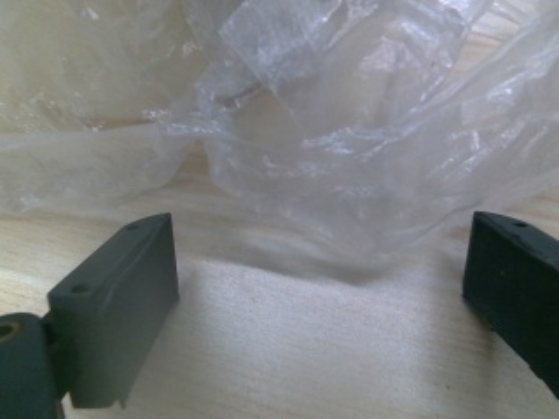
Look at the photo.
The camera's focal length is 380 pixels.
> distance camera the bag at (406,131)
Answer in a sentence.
The range from the camera to the bag at (406,131) is 0.114 meters.
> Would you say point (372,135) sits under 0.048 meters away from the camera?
no
